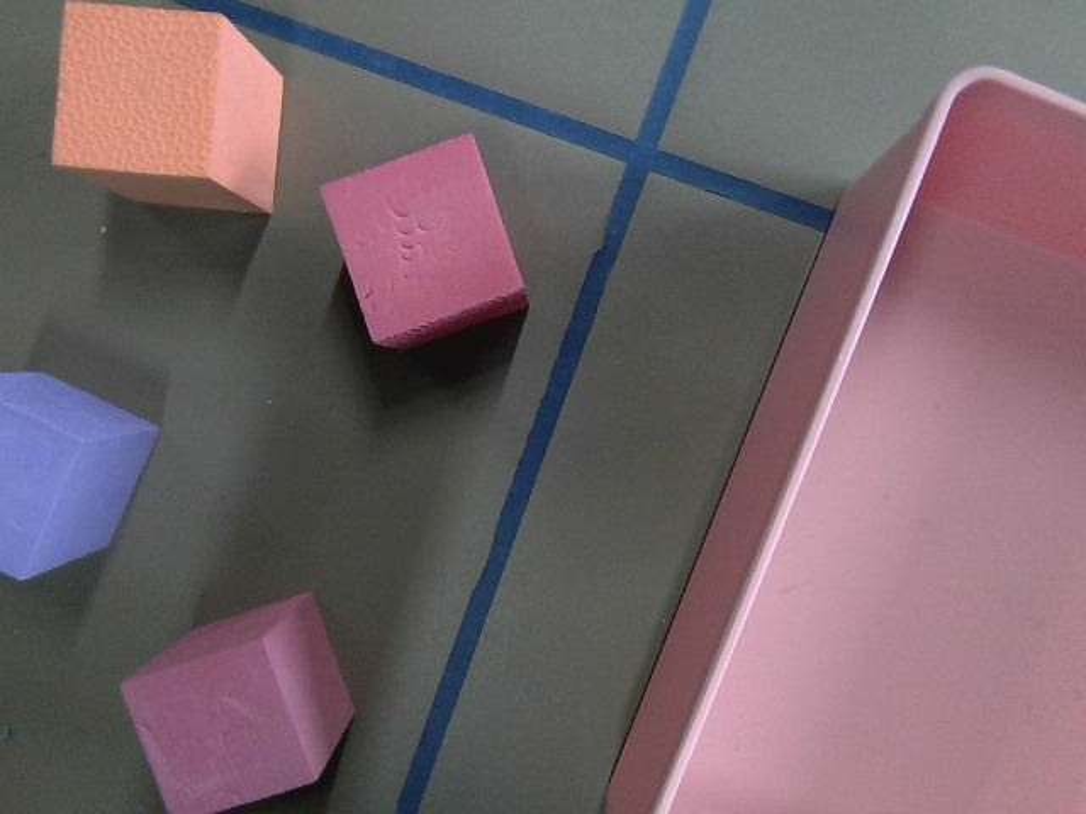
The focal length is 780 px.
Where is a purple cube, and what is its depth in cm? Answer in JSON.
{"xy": [73, 450], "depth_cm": 29.4}
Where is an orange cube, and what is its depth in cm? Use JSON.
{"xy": [167, 97], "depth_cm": 28.7}
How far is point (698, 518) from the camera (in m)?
0.349
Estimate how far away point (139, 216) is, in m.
0.348
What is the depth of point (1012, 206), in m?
0.314
